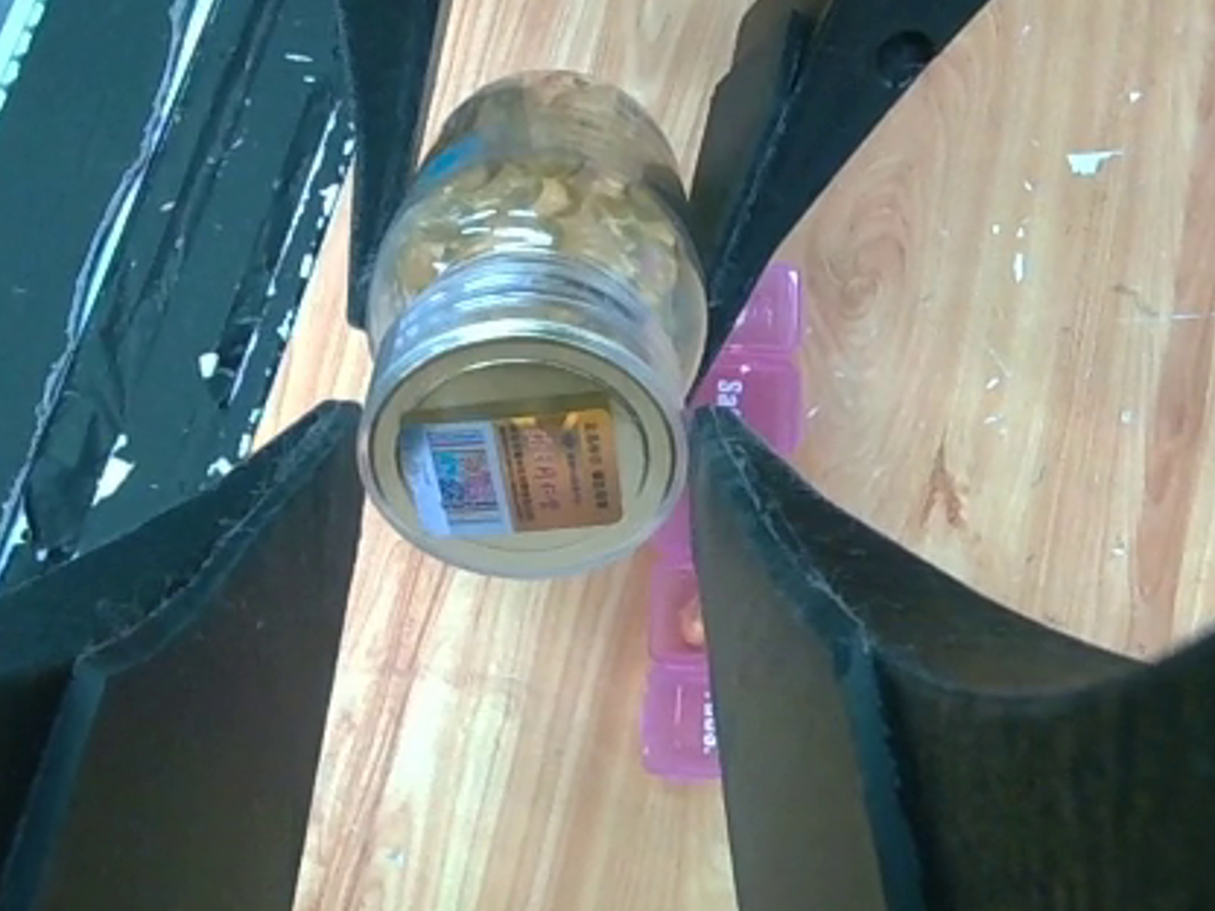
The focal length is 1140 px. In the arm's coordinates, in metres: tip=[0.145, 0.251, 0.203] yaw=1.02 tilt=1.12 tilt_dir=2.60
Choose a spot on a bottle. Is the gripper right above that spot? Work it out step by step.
Bottle: at (538, 287)
Where the gripper would land: (523, 437)
Gap right in the image ~ 0.004 m
Gap up in the image ~ 0.015 m
Image right, in the arm's axes = (cos(yaw), sin(yaw)) = (cos(1.02), sin(1.02)) = (0.523, 0.852)
Image up, in the arm's axes = (-sin(yaw), cos(yaw)) = (-0.852, 0.523)
Move = gap right * image right + gap up * image up = 0.004 * (0.523, 0.852) + 0.015 * (-0.852, 0.523) = (-0.011, 0.011) m
New position = tip + move = (0.145, 0.251) + (-0.011, 0.011) = (0.134, 0.262) m
Distance to move = sqrt((-0.011)**2 + 0.011**2) = 0.016 m
Lined up (within 0.02 m)? 0.016 < 0.02, so yes
